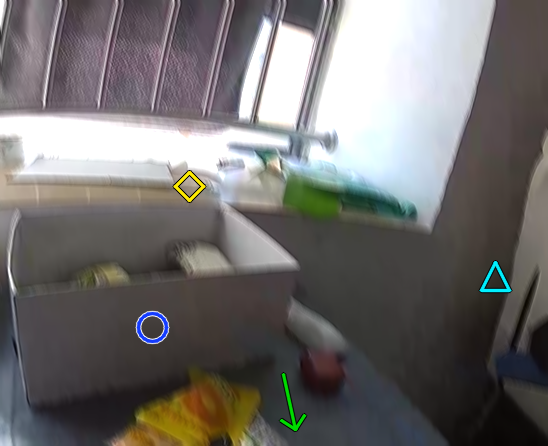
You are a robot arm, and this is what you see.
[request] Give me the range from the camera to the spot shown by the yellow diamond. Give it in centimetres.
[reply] 68.7 centimeters
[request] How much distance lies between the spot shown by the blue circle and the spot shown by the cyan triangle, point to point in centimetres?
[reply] 94.4 centimeters
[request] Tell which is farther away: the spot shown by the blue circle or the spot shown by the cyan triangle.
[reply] the spot shown by the cyan triangle
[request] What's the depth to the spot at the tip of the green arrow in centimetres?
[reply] 36.3 centimeters
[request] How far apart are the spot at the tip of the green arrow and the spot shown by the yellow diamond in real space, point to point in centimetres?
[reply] 44.5 centimeters
